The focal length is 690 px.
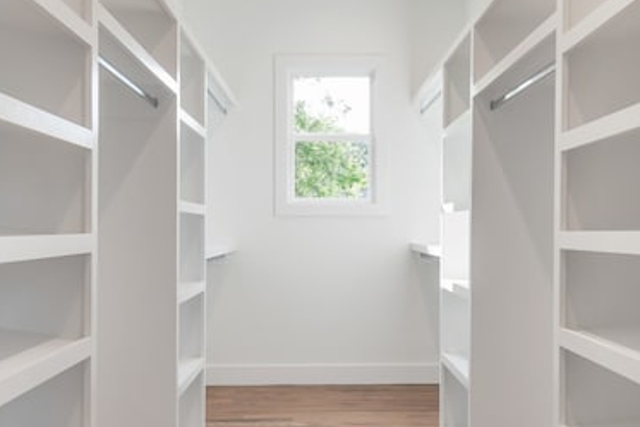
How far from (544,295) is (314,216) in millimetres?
2095

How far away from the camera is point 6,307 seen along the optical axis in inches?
60.9

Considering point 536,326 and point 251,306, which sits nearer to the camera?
point 536,326

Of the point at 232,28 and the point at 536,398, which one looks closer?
the point at 536,398

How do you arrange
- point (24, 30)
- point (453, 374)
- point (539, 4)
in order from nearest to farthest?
point (24, 30) < point (539, 4) < point (453, 374)

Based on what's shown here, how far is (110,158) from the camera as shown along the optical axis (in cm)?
257

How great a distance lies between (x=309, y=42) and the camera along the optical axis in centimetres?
456

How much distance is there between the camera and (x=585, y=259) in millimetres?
1707

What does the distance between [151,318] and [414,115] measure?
2.53 meters

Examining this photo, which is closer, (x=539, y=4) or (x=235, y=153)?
(x=539, y=4)

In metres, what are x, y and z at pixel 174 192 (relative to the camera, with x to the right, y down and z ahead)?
(-0.54, -0.08, 2.60)

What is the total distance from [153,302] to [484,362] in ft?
4.25

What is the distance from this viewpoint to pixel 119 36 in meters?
1.90

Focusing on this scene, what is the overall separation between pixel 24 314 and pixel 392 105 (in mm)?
3358

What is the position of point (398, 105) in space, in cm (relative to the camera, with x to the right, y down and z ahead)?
(52, -71, 456)

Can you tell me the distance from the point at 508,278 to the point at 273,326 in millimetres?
2179

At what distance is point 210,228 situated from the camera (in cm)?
450

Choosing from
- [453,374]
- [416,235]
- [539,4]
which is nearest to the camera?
[539,4]

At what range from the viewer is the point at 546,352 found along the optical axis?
2.69 metres

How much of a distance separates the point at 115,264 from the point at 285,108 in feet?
7.36

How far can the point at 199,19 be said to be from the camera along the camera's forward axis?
453 centimetres

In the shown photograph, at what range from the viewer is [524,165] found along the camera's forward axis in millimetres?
2671

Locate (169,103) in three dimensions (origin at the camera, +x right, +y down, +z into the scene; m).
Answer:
(-0.56, -0.41, 2.61)
